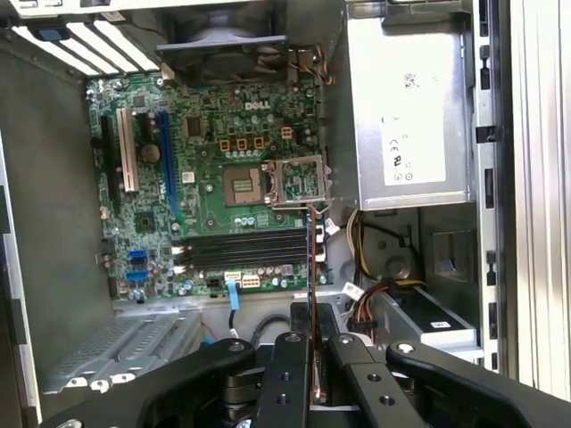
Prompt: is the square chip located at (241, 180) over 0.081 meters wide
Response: No.

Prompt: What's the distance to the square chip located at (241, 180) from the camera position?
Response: 0.383 meters.

